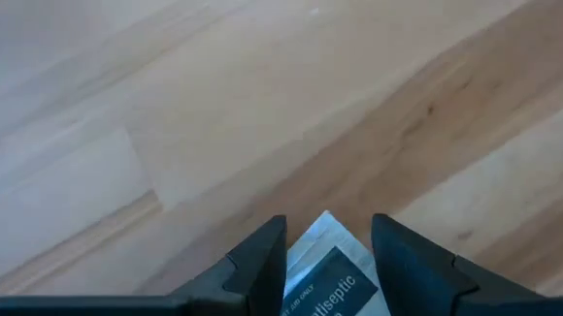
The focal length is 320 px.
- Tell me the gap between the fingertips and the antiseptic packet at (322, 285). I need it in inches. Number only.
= 0.7
